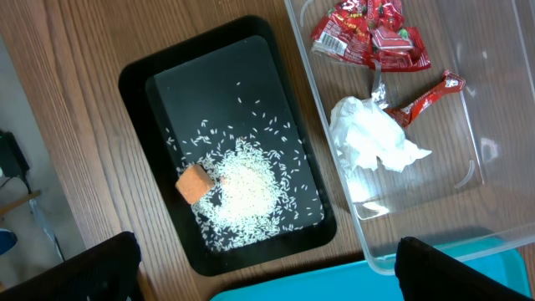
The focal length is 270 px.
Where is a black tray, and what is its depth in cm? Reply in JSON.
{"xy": [180, 90], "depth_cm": 33.9}
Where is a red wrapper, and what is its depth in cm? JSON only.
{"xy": [359, 17], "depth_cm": 29.3}
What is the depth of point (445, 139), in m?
0.32
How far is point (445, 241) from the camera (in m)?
0.34
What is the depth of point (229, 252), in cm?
36.4
